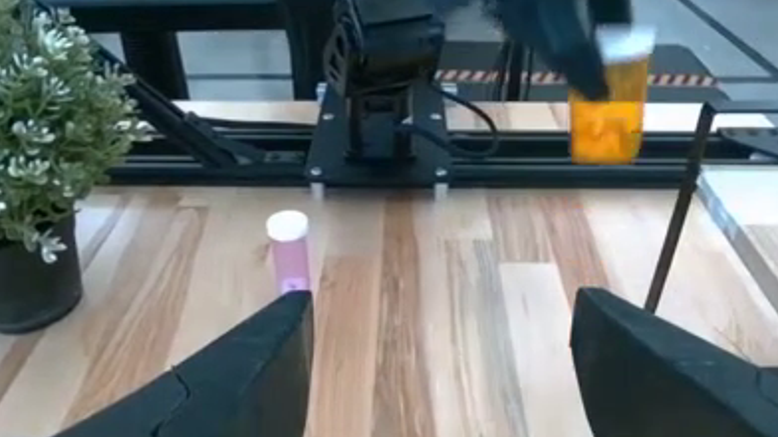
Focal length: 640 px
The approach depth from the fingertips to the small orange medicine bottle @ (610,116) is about 26.1 cm.
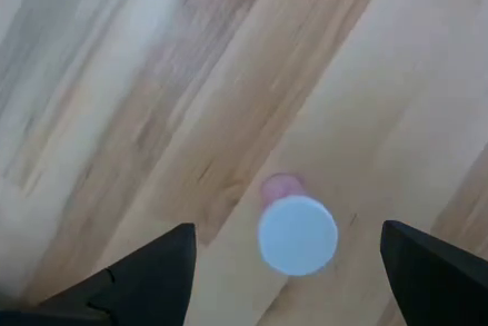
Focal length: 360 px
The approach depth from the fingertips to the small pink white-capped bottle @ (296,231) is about 1.0 cm.
